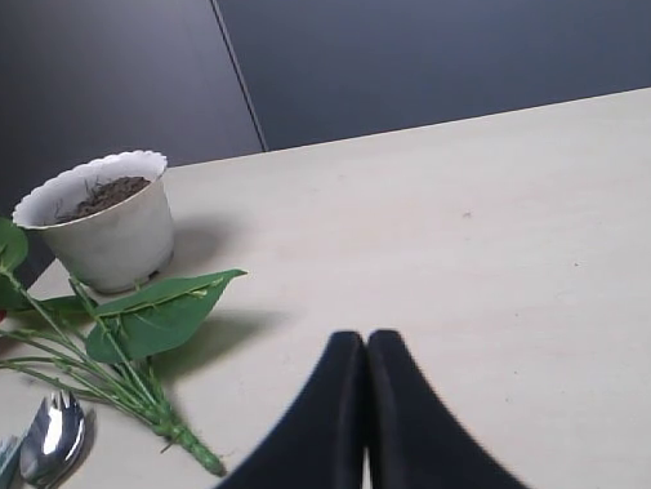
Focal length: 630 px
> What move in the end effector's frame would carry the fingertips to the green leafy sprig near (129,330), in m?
0.162 meters to the left, 0.165 meters down and 0.290 meters forward.
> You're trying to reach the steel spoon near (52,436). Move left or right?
Left.
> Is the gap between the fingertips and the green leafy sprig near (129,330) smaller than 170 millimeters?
No.
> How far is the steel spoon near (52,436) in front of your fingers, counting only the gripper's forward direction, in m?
0.228 meters.
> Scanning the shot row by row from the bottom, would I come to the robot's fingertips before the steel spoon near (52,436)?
No.
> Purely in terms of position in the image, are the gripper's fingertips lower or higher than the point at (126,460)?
Higher.
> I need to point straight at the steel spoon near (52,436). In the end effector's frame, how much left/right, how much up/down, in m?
0.194 meters to the left and 0.204 meters down.
